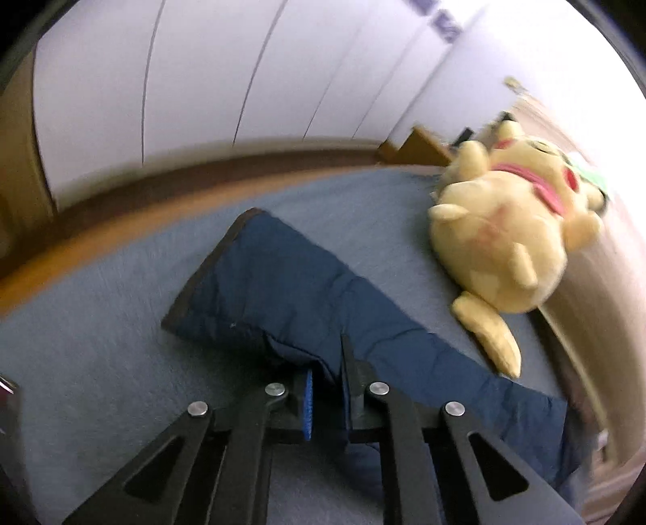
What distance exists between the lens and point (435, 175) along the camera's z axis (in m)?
0.544

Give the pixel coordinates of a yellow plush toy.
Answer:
[508, 242]

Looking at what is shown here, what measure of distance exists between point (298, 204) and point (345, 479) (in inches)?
10.27

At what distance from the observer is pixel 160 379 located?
0.120 meters

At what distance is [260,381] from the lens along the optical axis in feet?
0.491

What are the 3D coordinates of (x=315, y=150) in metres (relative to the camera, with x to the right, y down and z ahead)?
(-0.041, -0.733, 1.301)

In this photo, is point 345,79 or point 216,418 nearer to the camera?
point 216,418

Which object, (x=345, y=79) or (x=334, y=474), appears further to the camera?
(x=345, y=79)

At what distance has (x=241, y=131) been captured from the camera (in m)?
0.865

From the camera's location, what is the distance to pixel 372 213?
31.3 centimetres

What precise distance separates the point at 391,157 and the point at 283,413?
6.094 feet

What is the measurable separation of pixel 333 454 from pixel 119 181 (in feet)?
3.367

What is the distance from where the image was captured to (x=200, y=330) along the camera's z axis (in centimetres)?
12.1

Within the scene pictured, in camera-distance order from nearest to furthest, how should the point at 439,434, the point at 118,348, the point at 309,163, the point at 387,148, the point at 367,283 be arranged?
1. the point at 439,434
2. the point at 118,348
3. the point at 367,283
4. the point at 309,163
5. the point at 387,148

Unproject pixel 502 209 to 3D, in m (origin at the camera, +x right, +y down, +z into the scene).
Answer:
(0.199, -0.075, 0.213)

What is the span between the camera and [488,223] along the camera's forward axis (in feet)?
0.719

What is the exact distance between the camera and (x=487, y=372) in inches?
7.47

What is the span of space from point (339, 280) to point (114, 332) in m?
0.164
